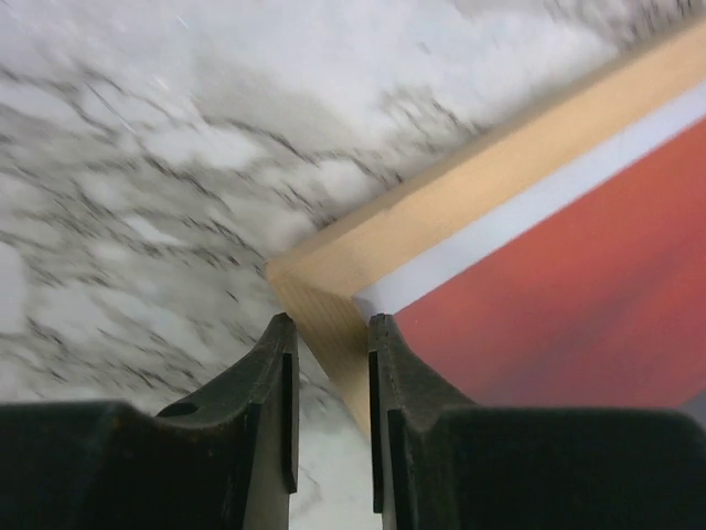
measured depth of pixel (393,230):
145 millimetres
measured depth of pixel (244,113):
139 millimetres
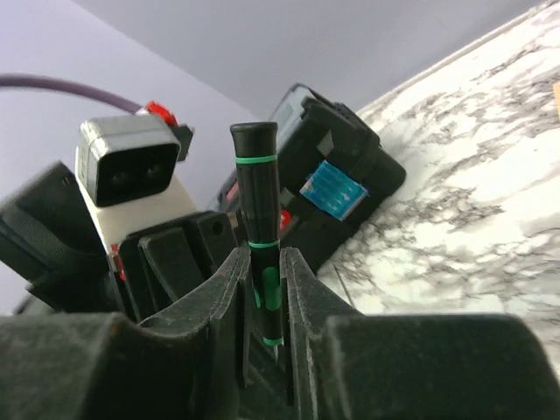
measured depth of pixel (520,115):
441 millimetres
measured depth of pixel (98,27):
811 millimetres
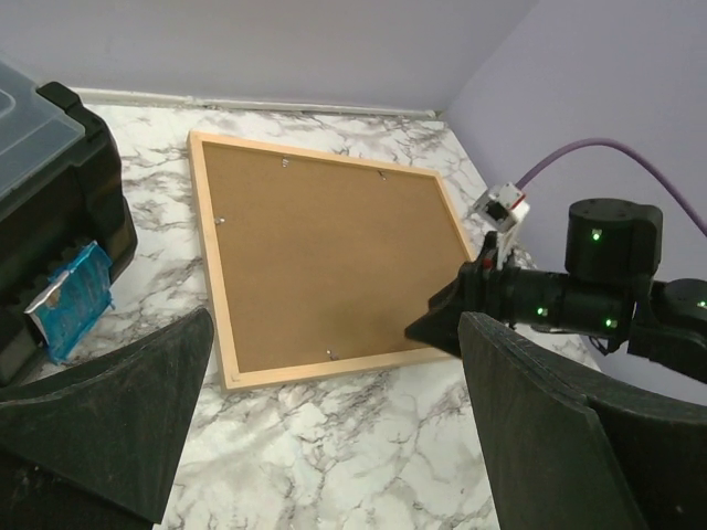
measured depth of pixel (468,456):
544 millimetres
measured depth of pixel (414,311):
604 millimetres
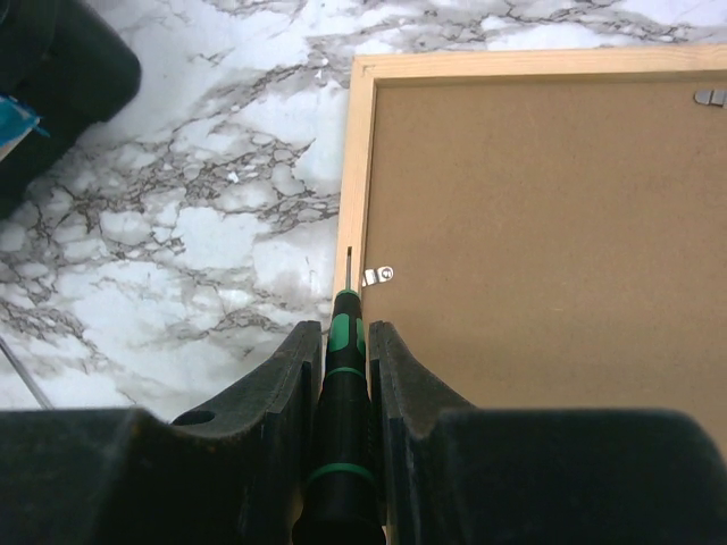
measured depth of pixel (478,433):
33 millimetres
measured depth of pixel (642,153):
237 millimetres
